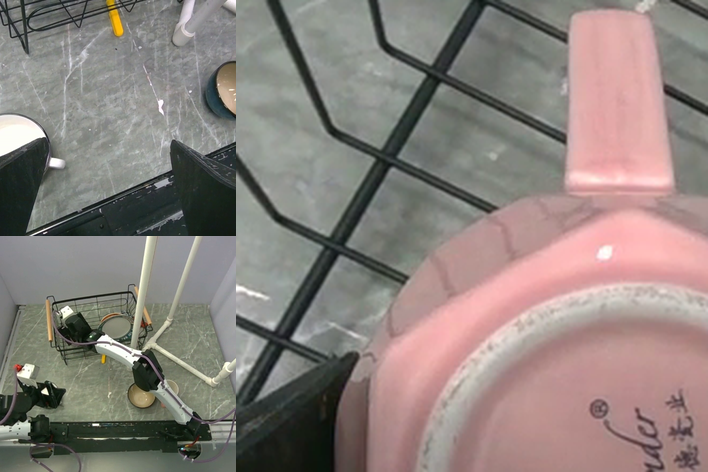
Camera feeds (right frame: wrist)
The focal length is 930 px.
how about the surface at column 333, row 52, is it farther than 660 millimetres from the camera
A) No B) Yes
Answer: A
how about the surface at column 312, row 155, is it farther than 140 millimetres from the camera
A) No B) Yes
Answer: B
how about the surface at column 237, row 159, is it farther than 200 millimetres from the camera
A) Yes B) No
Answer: A
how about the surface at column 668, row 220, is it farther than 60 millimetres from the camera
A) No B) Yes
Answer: B
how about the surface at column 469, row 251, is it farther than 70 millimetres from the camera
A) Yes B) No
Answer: A
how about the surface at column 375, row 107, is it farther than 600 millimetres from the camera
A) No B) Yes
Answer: A
